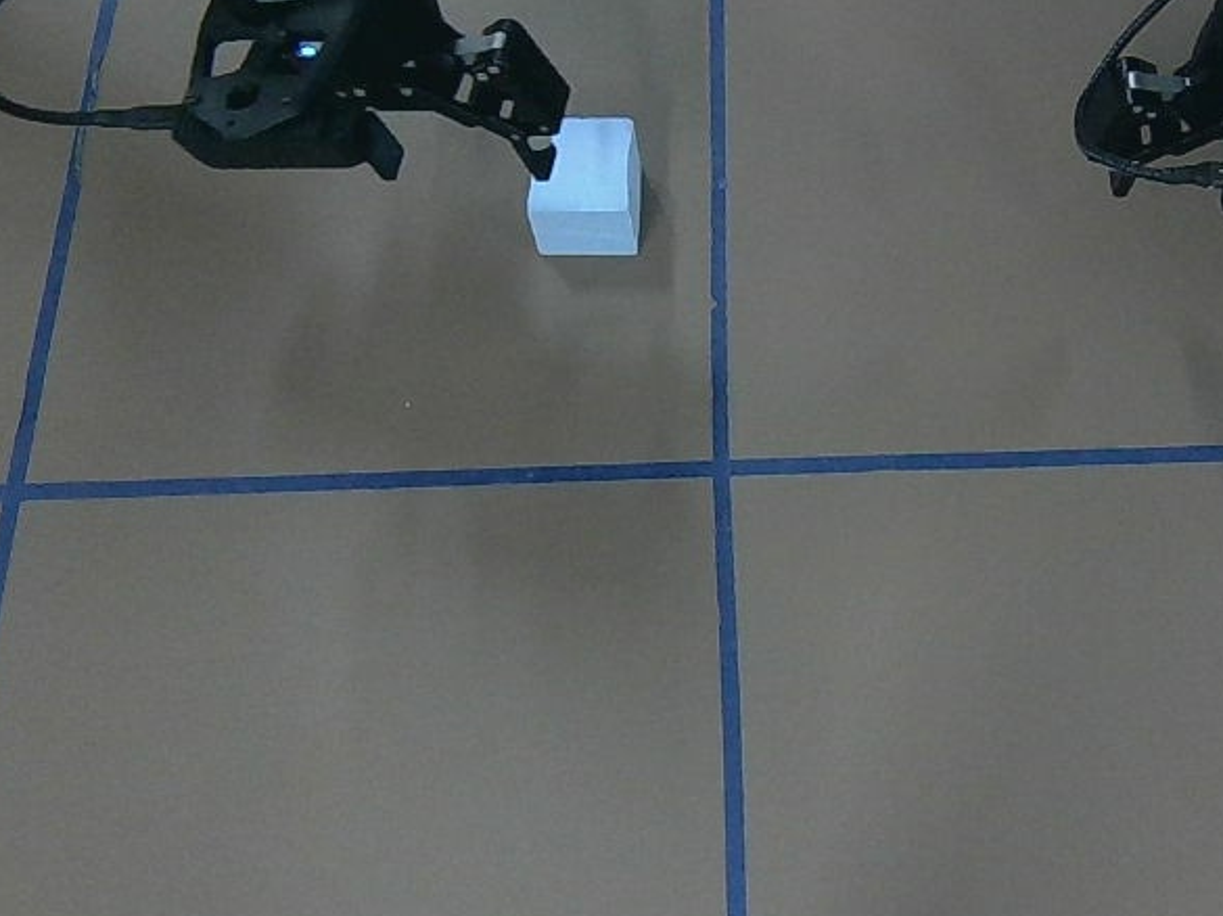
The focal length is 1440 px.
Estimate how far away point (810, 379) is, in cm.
85.6
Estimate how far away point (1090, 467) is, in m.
0.846
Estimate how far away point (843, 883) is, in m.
0.747
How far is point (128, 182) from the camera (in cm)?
88.7
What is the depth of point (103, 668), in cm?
77.6
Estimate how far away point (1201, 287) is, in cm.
89.5
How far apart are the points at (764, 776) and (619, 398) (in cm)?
23.0
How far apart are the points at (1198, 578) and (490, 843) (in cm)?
41.2
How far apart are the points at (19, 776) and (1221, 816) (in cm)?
63.2
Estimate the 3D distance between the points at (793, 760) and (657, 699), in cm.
8.0
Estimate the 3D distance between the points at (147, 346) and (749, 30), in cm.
42.0
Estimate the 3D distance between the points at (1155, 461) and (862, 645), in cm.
20.5
